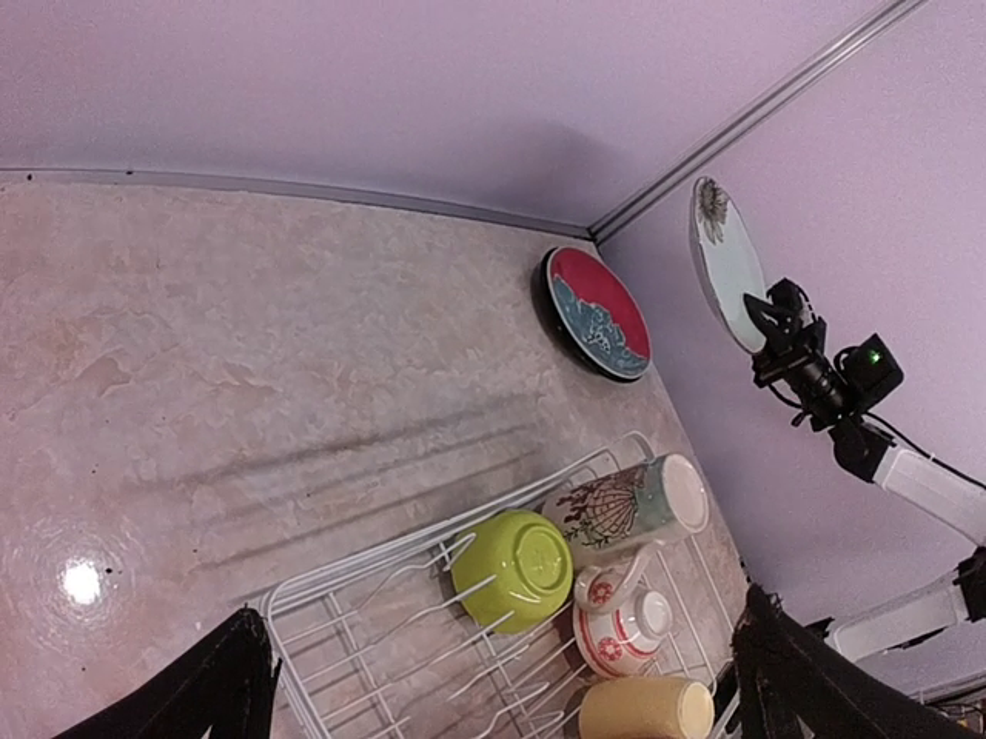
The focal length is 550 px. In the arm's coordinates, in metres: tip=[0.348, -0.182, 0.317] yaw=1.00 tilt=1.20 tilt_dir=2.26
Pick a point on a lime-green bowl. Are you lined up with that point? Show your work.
Lime-green bowl: at (518, 547)
Going straight down, the gripper lands at: (210, 668)
Gap right in the picture ≈ 0.206 m
Gap up in the picture ≈ 0.118 m
Picture right, in the arm's axes = (cos(yaw), sin(yaw)) = (cos(1.00), sin(1.00)) = (0.540, 0.841)
Picture up, in the arm's axes = (-sin(yaw), cos(yaw)) = (-0.841, 0.540)
Move = gap right × picture right + gap up × picture up = 0.206 × (0.540, 0.841) + 0.118 × (-0.841, 0.540) = (0.012, 0.237) m
New position = tip + move = (0.348, -0.182) + (0.012, 0.237) = (0.360, 0.055) m
Distance to move = √(0.012² + 0.237²) = 0.237 m
Lined up (within 0.02 m)? 0.237 ≥ 0.02, so no
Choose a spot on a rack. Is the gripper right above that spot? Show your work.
Rack: at (381, 650)
Going straight down, the gripper lands at: (210, 668)
Gap right in the picture ≈ 0.128 m
Gap up in the picture ≈ 0.035 m
Picture right, in the arm's axes = (cos(yaw), sin(yaw)) = (cos(1.00), sin(1.00)) = (0.540, 0.841)
Picture up, in the arm's axes = (-sin(yaw), cos(yaw)) = (-0.841, 0.540)
Move = gap right × picture right + gap up × picture up = 0.128 × (0.540, 0.841) + 0.035 × (-0.841, 0.540) = (0.040, 0.127) m
New position = tip + move = (0.348, -0.182) + (0.040, 0.127) = (0.388, -0.055) m
Distance to move = √(0.040² + 0.127²) = 0.133 m
Lined up (within 0.02 m)? 0.133 ≥ 0.02, so no
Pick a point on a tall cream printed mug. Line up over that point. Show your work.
Tall cream printed mug: at (644, 507)
Going straight down, the gripper lands at: (210, 668)
Gap right in the picture ≈ 0.290 m
Gap up in the picture ≈ 0.148 m
Picture right, in the arm's axes = (cos(yaw), sin(yaw)) = (cos(1.00), sin(1.00)) = (0.540, 0.841)
Picture up, in the arm's axes = (-sin(yaw), cos(yaw)) = (-0.841, 0.540)
Move = gap right × picture right + gap up × picture up = 0.290 × (0.540, 0.841) + 0.148 × (-0.841, 0.540) = (0.032, 0.324) m
New position = tip + move = (0.348, -0.182) + (0.032, 0.324) = (0.380, 0.142) m
Distance to move = √(0.032² + 0.324²) = 0.326 m
Lined up already (within 0.02 m)? 0.326 ≥ 0.02, so no
